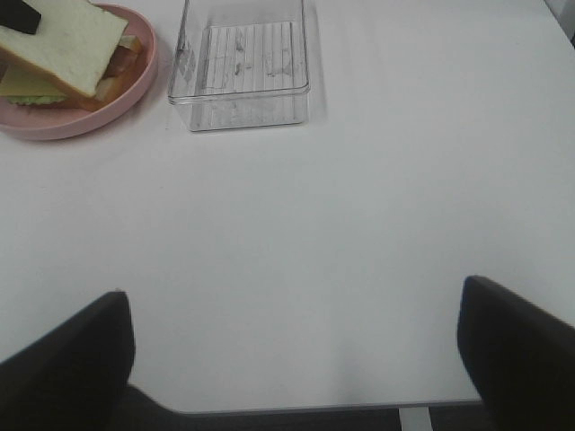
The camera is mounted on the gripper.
sideways and up-down end effector shift to the bread slice at pixel <73, 45>: 20.0 cm to the left and 5.5 cm up
axial distance tip to the bread slice at pixel <73, 45>: 36.5 cm
